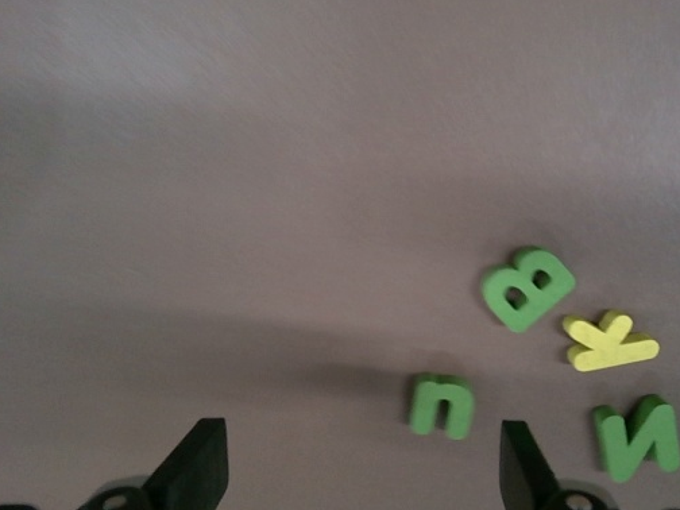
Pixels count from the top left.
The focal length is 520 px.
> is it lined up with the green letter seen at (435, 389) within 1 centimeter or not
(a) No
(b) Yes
a
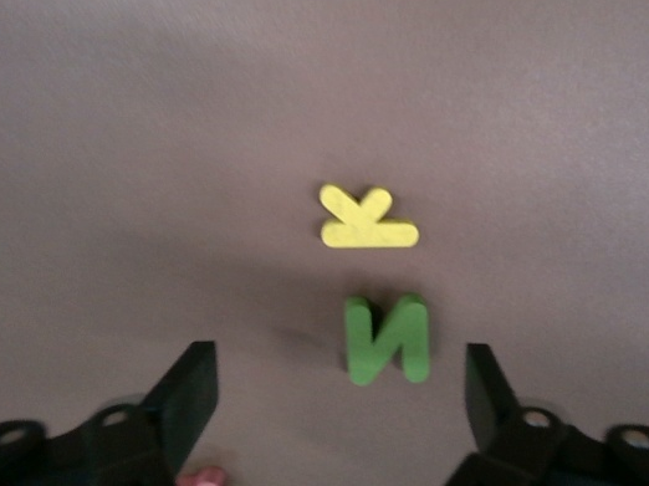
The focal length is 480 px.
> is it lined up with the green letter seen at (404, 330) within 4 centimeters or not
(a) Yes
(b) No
a
